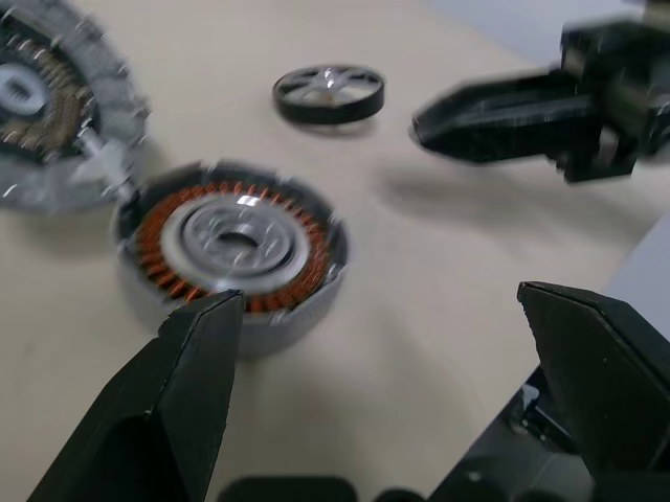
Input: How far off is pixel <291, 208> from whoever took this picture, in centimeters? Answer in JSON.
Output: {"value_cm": 18.9}
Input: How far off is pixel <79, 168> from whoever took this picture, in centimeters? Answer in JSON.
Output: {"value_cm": 14.2}
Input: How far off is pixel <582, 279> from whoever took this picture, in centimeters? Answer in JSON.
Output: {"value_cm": 24.8}
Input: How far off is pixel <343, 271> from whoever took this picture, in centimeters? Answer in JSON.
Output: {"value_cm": 16.3}
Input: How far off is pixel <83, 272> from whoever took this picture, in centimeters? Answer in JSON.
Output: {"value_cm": 15.7}
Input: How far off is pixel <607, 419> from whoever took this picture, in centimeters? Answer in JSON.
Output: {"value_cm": 7.0}
